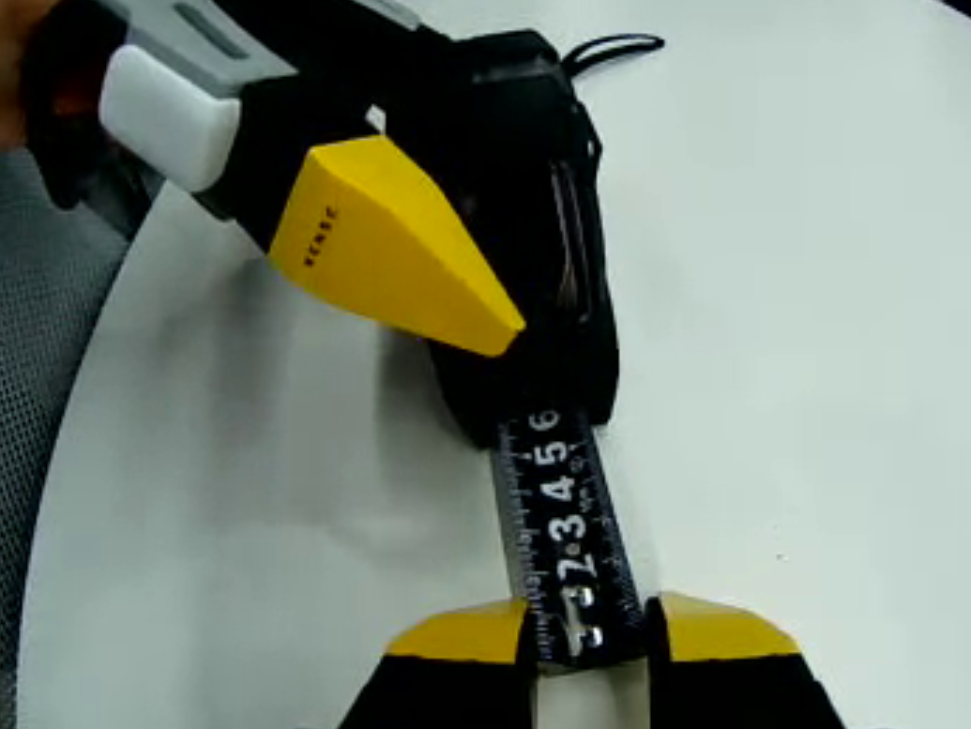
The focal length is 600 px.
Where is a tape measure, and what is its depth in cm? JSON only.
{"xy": [572, 572], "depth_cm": 11.4}
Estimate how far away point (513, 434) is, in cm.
14.2
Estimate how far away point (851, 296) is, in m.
0.179
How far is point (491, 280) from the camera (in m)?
0.110
